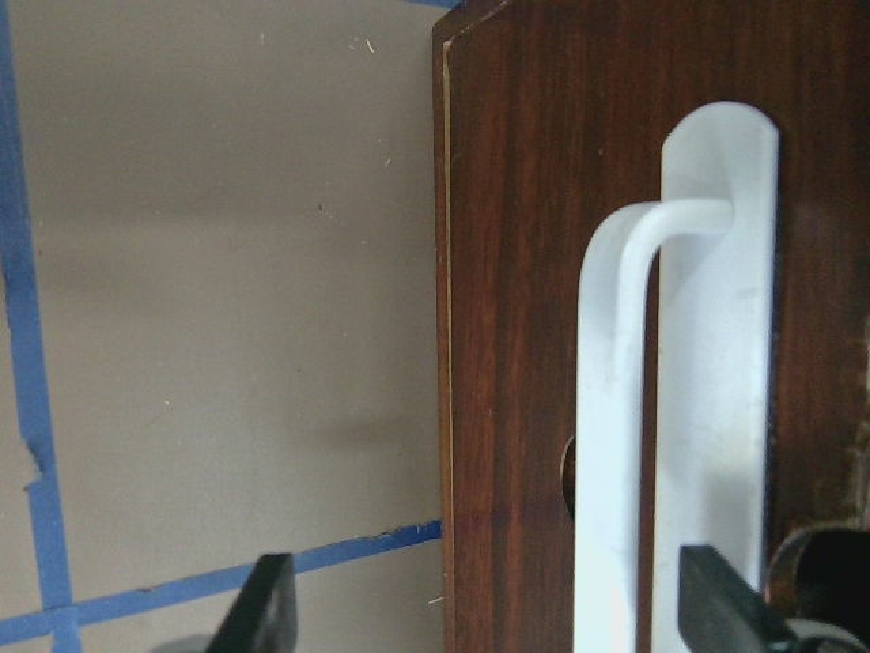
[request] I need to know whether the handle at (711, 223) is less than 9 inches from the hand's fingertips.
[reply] Yes.
